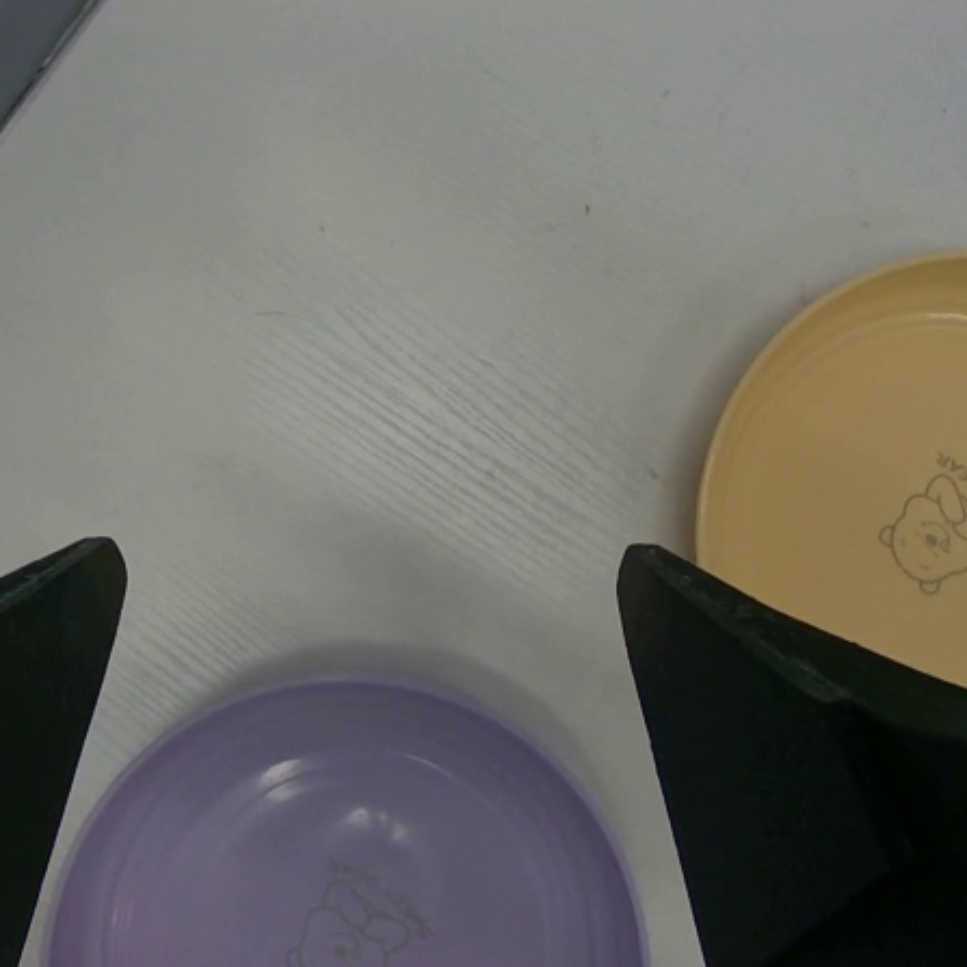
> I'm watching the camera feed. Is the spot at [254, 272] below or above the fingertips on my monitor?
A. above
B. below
A
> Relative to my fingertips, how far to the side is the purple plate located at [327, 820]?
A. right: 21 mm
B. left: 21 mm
B
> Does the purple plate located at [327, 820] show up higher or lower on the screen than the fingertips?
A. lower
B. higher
A
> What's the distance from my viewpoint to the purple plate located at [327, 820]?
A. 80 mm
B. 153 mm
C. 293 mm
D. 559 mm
C
